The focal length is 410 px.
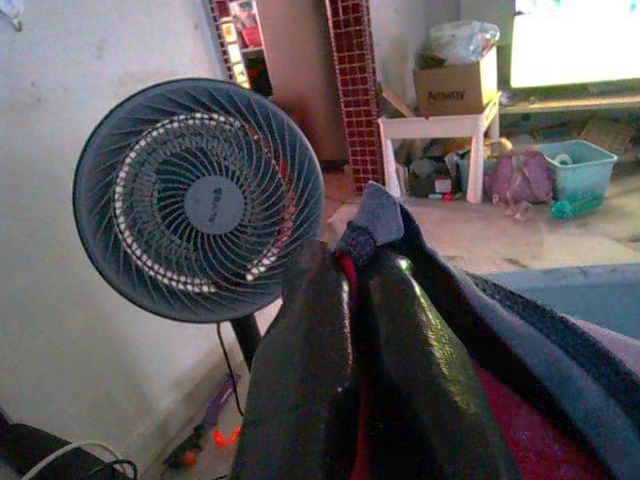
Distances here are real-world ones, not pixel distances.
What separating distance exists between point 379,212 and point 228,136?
0.405 m

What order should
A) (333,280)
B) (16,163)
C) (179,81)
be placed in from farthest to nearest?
(16,163) → (179,81) → (333,280)

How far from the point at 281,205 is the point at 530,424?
0.421 meters

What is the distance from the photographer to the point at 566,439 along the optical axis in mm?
78

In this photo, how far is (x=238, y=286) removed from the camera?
18.92 inches

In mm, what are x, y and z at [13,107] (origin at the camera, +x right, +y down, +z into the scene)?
(-504, -215, 657)

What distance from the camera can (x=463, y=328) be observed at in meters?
0.088

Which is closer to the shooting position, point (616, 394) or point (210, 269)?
point (616, 394)

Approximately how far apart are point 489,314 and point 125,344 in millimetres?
951

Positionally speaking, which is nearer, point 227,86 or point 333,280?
point 333,280

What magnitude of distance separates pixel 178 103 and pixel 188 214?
122mm

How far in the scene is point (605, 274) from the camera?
32.8 cm

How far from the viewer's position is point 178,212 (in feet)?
1.448

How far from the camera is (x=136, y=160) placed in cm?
43.7

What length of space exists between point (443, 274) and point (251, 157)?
0.411m

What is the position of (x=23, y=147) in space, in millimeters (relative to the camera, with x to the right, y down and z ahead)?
(-503, -154, 678)

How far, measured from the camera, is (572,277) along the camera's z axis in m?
0.334

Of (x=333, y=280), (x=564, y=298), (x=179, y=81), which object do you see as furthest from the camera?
(x=179, y=81)

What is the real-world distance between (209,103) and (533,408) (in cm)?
44.1

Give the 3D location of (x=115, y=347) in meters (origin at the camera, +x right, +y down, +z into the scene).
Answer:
(-0.443, 0.236, 0.864)

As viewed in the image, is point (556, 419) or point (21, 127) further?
point (21, 127)

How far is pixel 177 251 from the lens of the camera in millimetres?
454

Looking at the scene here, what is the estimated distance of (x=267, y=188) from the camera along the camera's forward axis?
47.9 cm
